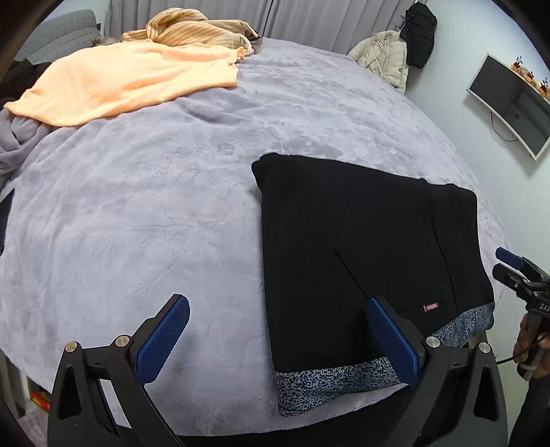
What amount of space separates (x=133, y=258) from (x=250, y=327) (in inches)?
4.65

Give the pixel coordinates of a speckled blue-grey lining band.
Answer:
(350, 378)

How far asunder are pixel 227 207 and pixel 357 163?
0.214m

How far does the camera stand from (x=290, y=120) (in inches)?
13.07

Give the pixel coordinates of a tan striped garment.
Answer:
(195, 31)

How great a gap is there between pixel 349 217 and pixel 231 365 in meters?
0.143

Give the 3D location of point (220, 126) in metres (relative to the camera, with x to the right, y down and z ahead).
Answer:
(-0.085, -0.163, 0.286)

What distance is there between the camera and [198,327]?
0.459 feet

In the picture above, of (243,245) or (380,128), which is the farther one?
(380,128)

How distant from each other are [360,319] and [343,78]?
86.0 centimetres

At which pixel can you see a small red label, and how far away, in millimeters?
(431, 306), 129 millimeters

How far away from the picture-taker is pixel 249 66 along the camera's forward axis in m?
0.474

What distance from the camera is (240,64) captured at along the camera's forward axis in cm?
47.5

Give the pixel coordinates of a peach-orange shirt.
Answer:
(120,79)

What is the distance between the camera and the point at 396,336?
7.1 cm

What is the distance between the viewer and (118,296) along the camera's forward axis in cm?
13.5

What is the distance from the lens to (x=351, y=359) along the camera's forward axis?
0.104m

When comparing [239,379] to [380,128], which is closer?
[239,379]

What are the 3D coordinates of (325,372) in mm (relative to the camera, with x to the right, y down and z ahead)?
(29, 80, 101)

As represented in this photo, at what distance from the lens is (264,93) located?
0.372m

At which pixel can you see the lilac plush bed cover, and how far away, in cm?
(154,206), 19.0 cm

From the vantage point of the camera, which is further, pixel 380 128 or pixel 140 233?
pixel 380 128
